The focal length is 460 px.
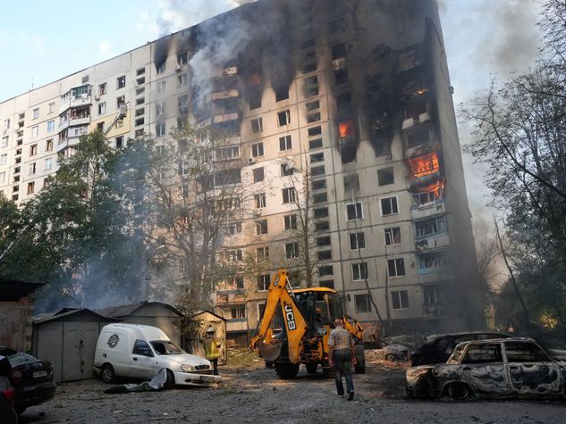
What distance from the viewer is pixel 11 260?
3230 centimetres

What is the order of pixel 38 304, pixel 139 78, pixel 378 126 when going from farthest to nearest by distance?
1. pixel 139 78
2. pixel 378 126
3. pixel 38 304

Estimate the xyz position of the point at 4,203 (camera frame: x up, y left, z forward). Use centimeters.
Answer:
(62, 2147, 3545)

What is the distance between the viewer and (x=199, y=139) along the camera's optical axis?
31.3 meters

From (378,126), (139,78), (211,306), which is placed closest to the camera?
(211,306)

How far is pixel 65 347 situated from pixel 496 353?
1397cm

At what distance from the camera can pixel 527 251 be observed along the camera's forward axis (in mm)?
33178

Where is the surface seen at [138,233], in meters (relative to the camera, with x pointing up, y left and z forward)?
(-1.51, 10.20, 32.60)

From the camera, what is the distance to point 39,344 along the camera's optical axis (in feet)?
51.0

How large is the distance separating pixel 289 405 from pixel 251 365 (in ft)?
41.6

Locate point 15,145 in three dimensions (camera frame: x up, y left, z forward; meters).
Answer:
(9.93, 39.57, 68.21)

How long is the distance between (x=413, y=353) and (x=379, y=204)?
102 feet

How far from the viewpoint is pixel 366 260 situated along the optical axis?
43.4 meters

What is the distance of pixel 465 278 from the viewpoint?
43392 mm

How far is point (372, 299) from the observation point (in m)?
41.2

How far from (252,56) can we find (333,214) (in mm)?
22127

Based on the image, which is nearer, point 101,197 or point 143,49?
point 101,197

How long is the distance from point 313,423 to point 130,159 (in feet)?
89.8

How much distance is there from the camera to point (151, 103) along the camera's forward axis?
5760 cm

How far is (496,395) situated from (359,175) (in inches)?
1477

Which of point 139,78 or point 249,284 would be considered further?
point 139,78

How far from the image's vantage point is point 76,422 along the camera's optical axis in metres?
8.47

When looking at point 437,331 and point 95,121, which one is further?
point 95,121
